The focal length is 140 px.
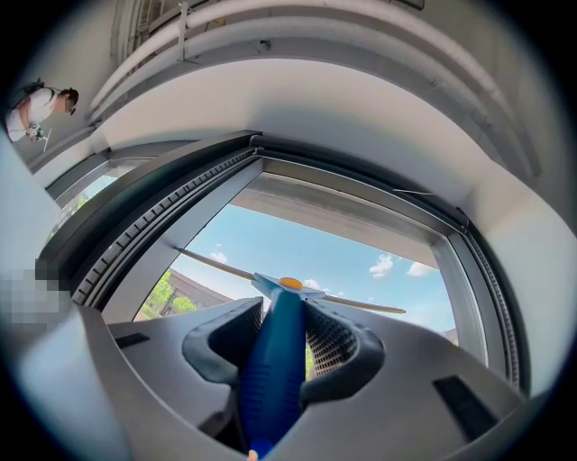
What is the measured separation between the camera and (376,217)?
0.406 m

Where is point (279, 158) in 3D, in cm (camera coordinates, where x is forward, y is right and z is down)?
(31.7, -1.6, -18.3)

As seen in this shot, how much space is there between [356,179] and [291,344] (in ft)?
1.131

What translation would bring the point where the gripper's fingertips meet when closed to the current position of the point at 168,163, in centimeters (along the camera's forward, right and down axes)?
(4.7, -16.9, -15.4)

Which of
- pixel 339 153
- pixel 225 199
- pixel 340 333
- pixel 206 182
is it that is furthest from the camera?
pixel 339 153

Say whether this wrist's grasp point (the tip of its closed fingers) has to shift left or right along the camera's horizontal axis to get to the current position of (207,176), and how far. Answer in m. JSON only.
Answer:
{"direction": "left", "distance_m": 0.128}

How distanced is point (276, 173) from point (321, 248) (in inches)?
10.41

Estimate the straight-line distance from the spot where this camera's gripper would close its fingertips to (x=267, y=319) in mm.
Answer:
23

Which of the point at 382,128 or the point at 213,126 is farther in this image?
the point at 213,126

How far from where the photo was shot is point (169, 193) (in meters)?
0.151

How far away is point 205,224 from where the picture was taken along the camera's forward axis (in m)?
0.223

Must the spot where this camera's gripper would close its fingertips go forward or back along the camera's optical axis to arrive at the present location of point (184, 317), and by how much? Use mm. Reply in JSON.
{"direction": "back", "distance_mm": 56}

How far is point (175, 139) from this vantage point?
1.536 feet

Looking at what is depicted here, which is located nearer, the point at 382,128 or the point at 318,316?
the point at 318,316

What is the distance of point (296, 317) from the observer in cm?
8.9

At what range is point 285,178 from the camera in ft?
1.343

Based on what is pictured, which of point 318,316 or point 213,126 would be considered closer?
point 318,316

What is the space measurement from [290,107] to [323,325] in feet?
1.644

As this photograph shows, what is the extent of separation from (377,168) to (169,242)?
47.5 cm

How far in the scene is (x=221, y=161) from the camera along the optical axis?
0.783ft

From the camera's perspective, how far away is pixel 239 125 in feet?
1.303

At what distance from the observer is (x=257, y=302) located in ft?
0.296

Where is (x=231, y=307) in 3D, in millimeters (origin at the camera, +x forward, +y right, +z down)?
(74, -33, 48)

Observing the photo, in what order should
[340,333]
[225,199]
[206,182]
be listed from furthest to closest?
[225,199]
[206,182]
[340,333]

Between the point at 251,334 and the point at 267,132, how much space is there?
516 mm

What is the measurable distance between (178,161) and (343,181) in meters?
0.385

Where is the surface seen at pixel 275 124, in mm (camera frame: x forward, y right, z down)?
(374, -33, -344)
